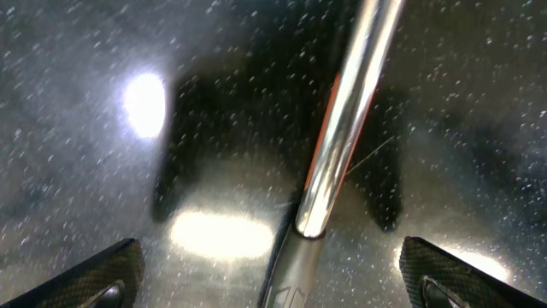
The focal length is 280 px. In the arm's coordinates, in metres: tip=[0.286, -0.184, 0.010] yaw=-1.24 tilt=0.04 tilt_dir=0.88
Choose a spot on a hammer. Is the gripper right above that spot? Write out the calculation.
Hammer: pixel (343, 128)
Spot straight below the gripper: (273, 227)
Gap right in the image ≈ 0.021 m
Gap up in the image ≈ 0.042 m
Image right, in the arm's axes = (cos(yaw), sin(yaw)) = (cos(-1.24), sin(-1.24)) = (0.325, -0.946)
Image up, in the arm's axes = (-sin(yaw), cos(yaw)) = (0.946, 0.325)
Move = gap right × image right + gap up × image up = 0.021 × (0.325, -0.946) + 0.042 × (0.946, 0.325) = (0.047, -0.006) m
Goal = tip + move = (0.286, -0.184) + (0.047, -0.006) = (0.333, -0.190) m
Distance to move = √(0.047² + (-0.006)²) = 0.047 m
Lined up (within 0.02 m)? 0.047 ≥ 0.02, so no
